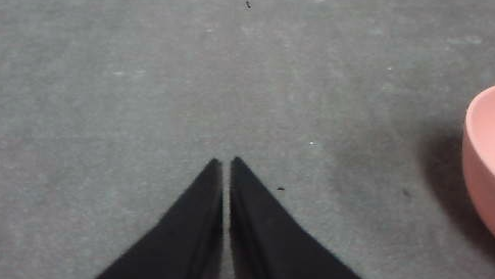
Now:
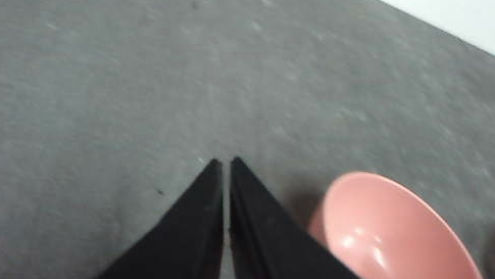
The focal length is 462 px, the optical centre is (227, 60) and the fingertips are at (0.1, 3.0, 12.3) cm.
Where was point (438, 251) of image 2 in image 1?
out of view
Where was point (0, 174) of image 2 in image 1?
[114, 222]
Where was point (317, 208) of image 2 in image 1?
[464, 148]
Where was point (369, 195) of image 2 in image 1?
out of view
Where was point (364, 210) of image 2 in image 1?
out of view
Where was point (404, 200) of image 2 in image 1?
out of view
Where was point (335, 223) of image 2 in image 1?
[492, 154]
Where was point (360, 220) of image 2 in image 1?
out of view
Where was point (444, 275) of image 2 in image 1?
out of view
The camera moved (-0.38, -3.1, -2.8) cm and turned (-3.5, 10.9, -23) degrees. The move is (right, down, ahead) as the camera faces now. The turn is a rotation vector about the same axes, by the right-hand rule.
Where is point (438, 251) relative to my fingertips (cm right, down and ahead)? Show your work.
In image 1: out of view, so can't triangulate
Estimated depth ≈ 31.5 cm
Right of the camera ≈ 14.3 cm
Down from the camera ≈ 12.9 cm
From the fingertips = (right, down, depth) - fingertips = (14.3, 12.9, 31.5) - (0.1, 3.0, 12.3) = (14.2, 9.9, 19.2) cm
Between the fingers? no
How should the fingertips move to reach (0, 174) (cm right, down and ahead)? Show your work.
In image 1: (114, 222)
Lens distortion: small
With the camera's turn undone = (114, 222) rotated by (3.5, -10.9, 23) degrees = (-34, 125)
Disparity in y = 125 - 174 = -49 px
Pixels from centre = 125 - 60 = 65 px
Depth = (focal length × move down - pixels from centre × move ahead) / disparity = (462 × (-3.1) - 65 × (-2.8)) / (-49) = (-1432.2 - (-182)) / (-49) = -1250.2 / (-49) = 25.5 cm
Right of the camera ≈ -12.4 cm
Down from the camera ≈ 6.2 cm
From the fingertips = (right, down, depth) - fingertips = (-12.4, 6.2, 25.5) - (0.1, 3.0, 12.3) = (-12.5, 3.2, 13.2) cm
Between the fingers? no
